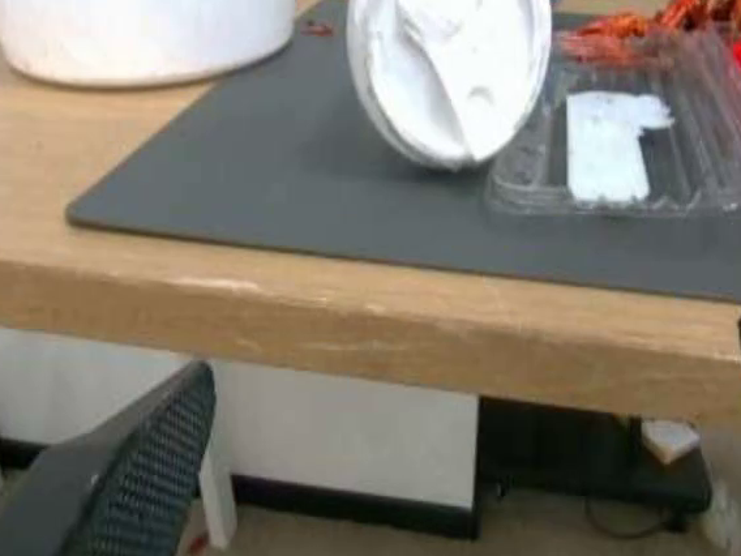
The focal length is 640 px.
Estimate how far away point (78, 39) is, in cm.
36.2
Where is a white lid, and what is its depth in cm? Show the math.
Location: (448, 34)
Endpoints: (348, 27), (549, 27)
Apparent size = 549 - 348 = 201 px
Real size ≈ 8.4 cm
Depth = focal length × real size / apparent size = 640 × 8.4 / 201 = 26.7 cm
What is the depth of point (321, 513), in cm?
114.8
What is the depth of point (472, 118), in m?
0.269
